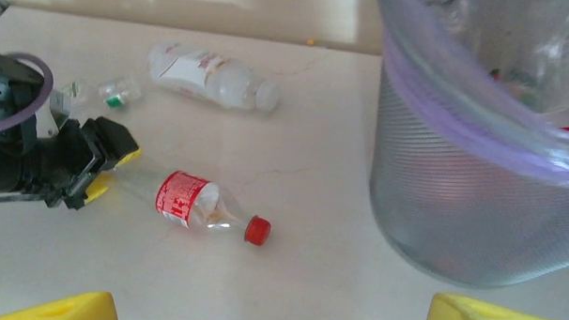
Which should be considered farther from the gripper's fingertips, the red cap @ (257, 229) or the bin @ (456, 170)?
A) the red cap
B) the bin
A) the red cap
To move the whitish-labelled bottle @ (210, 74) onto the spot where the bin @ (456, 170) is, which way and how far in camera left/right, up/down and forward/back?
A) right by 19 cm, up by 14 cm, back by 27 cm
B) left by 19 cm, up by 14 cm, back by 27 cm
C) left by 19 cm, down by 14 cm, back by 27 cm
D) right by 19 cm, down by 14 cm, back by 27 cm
D) right by 19 cm, down by 14 cm, back by 27 cm
